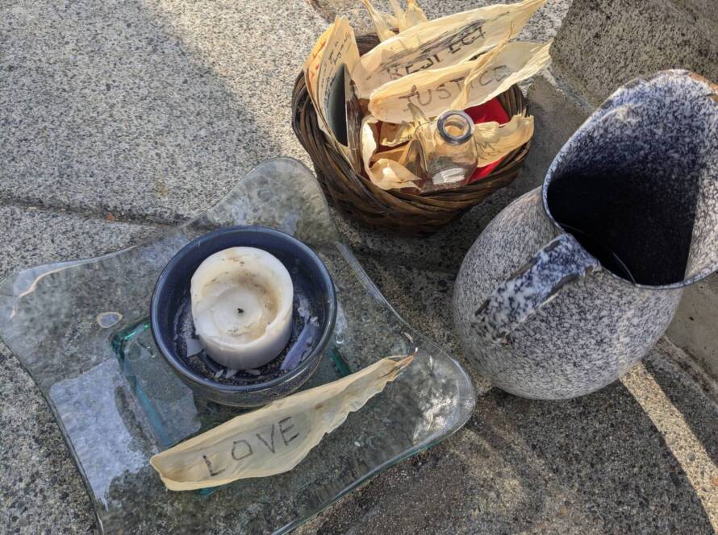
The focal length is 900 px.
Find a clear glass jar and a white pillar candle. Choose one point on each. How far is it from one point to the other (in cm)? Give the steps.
Clear glass jar: pixel (448, 150), depth: about 75.1 cm
White pillar candle: pixel (242, 307), depth: about 65.9 cm
Offset in the image plane: about 20.4 cm
Depth offset = 75.1 - 65.9 = 9.2 cm
Straight-line distance = sqrt(offset in the image plane^2 + depth offset^2) = sqrt(20.4^2 + 9.2^2) = 22.4 cm
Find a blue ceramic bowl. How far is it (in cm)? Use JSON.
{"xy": [303, 326], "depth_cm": 68.8}
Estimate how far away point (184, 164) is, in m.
0.899
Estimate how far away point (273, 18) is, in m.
1.038
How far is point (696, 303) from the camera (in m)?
0.822
